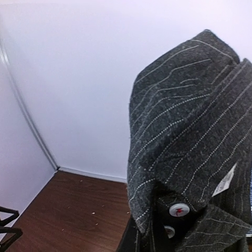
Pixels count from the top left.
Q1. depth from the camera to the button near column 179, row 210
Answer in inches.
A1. around 3.1 inches

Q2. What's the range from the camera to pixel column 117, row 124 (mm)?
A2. around 614 millimeters

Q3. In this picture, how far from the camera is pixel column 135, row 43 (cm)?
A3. around 44.1 centimeters

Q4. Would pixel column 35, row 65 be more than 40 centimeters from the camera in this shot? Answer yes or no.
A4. yes

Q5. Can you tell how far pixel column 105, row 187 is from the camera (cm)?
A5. around 72.7 centimeters

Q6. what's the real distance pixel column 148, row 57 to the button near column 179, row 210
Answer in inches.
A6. around 17.1 inches

